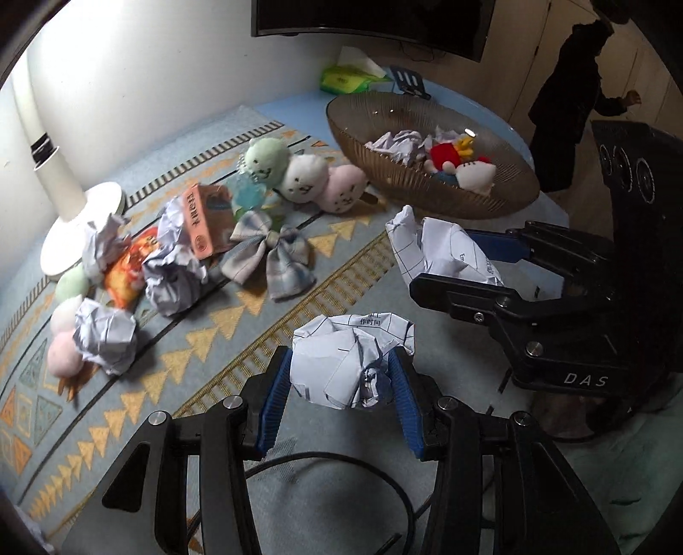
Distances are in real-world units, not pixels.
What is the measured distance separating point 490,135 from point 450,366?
13.66 inches

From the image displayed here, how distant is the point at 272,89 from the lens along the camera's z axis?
0.400 metres

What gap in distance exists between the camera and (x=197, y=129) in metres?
0.342

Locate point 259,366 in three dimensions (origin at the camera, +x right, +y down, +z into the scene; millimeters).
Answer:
(-55, 57, 172)

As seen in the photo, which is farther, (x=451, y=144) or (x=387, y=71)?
(x=387, y=71)

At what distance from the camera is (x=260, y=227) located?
20.1 cm

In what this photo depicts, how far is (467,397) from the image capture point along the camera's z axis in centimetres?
17.0

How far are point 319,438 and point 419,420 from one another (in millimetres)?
105

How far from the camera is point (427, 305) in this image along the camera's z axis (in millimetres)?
127

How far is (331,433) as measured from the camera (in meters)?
0.153

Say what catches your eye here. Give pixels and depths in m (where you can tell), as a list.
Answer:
- person (567, 107)
- orange box (204, 218): 0.172 m
- plaid bow (272, 252): 0.199 m
- green tissue pack (345, 79): 0.421 m
- ribbed amber glass bowl (427, 201)

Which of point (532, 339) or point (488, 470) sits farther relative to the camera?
point (488, 470)

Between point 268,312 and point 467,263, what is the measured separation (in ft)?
0.466

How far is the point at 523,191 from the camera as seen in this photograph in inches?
9.41

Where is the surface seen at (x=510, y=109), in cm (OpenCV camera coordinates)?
(156.8, -159.2, 159.5)

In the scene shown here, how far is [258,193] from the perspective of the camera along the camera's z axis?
0.203 meters

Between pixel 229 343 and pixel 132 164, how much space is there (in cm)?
35.6

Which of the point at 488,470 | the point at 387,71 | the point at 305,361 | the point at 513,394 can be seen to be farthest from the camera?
the point at 387,71
